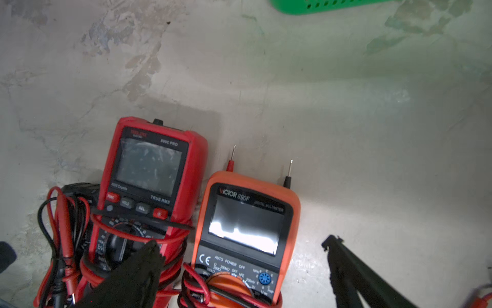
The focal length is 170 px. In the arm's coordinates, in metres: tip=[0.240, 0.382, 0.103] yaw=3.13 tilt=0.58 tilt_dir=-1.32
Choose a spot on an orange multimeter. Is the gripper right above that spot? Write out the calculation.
Orange multimeter: at (247, 221)
Spot straight below the gripper: (253, 225)
Error right in the image ~ -0.004 m
Error up in the image ~ 0.003 m
Image right, in the arm's axes = (cos(yaw), sin(yaw)) = (cos(3.13), sin(3.13)) = (-1.000, 0.012)
Image up, in the arm's axes = (-sin(yaw), cos(yaw)) = (-0.012, -1.000)
Move = error right * image right + error up * image up = -0.004 * (-1.000, 0.012) + 0.003 * (-0.012, -1.000) = (0.004, -0.003) m
Target = tip + move = (0.240, 0.382) + (0.004, -0.003) = (0.244, 0.379) m
Length of the move = sqrt(0.004**2 + (-0.003)**2) = 0.005 m
Lined up (within 0.02 m)? 0.005 < 0.02, so yes
